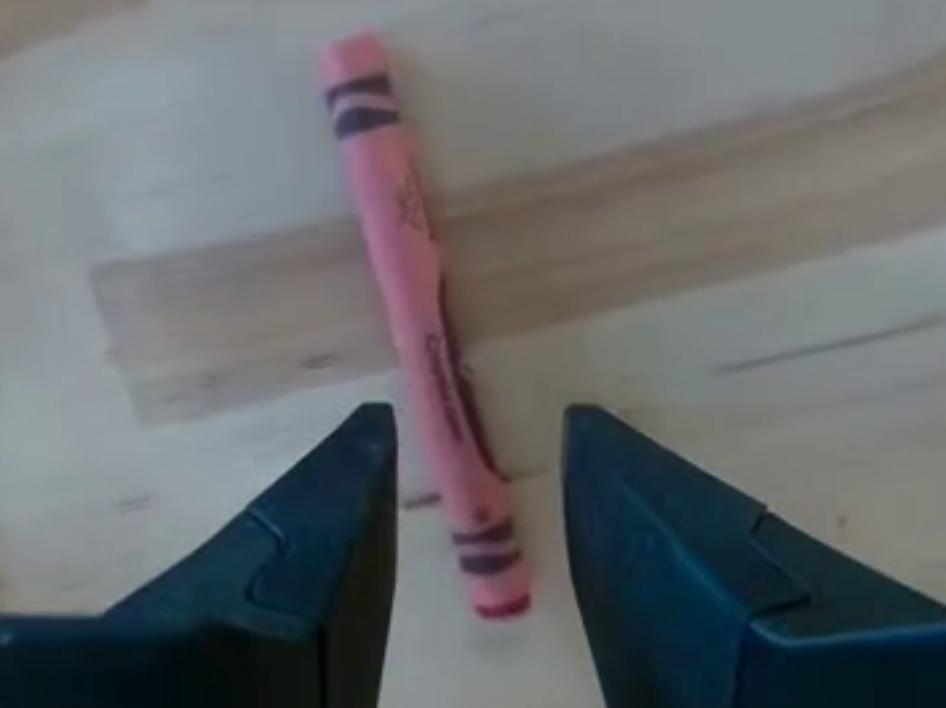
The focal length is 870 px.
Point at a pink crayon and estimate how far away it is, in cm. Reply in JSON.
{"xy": [378, 140], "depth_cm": 11.2}
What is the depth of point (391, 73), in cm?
11.2
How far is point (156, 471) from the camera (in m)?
0.129
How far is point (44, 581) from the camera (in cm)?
13.7
